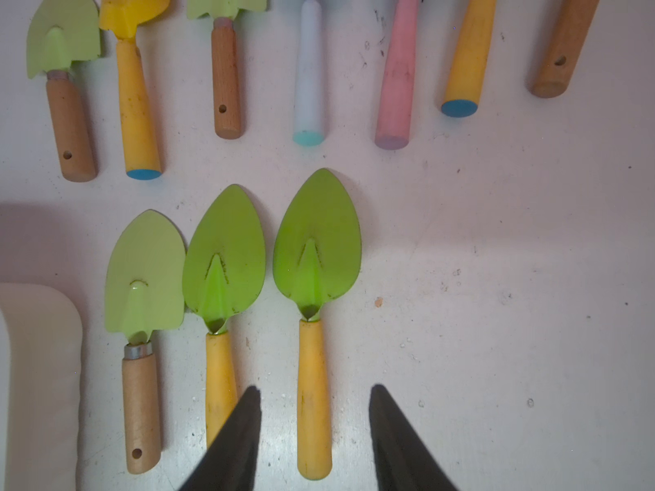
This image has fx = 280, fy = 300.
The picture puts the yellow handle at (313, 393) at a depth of 193 millimetres.
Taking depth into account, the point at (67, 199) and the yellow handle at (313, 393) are 267 millimetres apart.
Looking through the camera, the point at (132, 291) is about 213 millimetres away.
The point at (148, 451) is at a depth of 200 millimetres.
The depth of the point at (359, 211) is 228 millimetres.
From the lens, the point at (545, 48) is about 232 millimetres away.
